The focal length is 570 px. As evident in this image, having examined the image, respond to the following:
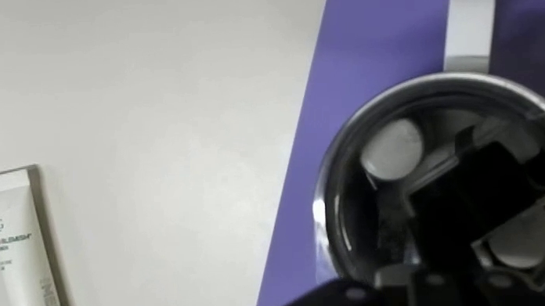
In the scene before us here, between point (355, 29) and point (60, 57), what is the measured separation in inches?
6.09

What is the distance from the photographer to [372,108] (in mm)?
177

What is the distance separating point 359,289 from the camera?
0.388 feet

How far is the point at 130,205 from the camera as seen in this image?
1.036ft

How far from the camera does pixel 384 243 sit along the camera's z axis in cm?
19.3

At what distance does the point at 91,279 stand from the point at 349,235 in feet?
0.641

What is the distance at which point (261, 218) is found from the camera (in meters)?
0.296

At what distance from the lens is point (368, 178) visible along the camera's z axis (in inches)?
7.45

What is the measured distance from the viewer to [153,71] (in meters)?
0.301

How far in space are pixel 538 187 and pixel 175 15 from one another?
19.5cm

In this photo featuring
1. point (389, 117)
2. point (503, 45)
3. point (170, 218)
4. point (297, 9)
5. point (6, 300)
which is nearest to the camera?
point (389, 117)

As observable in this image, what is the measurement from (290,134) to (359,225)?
0.103 meters

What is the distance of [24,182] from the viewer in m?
0.325

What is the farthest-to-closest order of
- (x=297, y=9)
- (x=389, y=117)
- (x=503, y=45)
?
(x=297, y=9) → (x=503, y=45) → (x=389, y=117)

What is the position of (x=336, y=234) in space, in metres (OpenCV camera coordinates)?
(0.021, 0.027, 0.186)

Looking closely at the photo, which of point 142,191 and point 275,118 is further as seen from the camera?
point 142,191

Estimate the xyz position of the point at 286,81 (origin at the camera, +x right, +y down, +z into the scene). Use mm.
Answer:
(7, -34, 282)

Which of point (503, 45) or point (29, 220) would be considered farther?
point (29, 220)

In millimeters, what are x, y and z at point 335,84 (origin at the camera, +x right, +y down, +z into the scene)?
(30, -33, 275)

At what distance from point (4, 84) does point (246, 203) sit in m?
0.146

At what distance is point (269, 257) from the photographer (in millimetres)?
297

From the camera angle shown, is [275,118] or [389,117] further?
[275,118]

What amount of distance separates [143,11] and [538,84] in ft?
0.630
